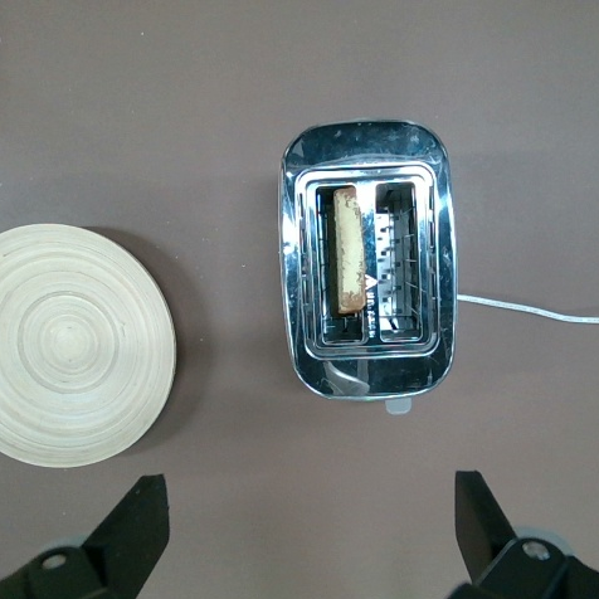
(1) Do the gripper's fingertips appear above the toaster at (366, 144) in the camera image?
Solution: No
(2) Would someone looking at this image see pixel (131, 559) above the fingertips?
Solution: No
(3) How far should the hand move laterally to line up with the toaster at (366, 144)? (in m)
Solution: Right: 0.033m
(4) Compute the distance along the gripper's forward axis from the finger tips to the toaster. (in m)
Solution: Approximately 0.272m
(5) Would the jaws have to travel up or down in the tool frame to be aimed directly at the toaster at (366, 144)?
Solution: Up
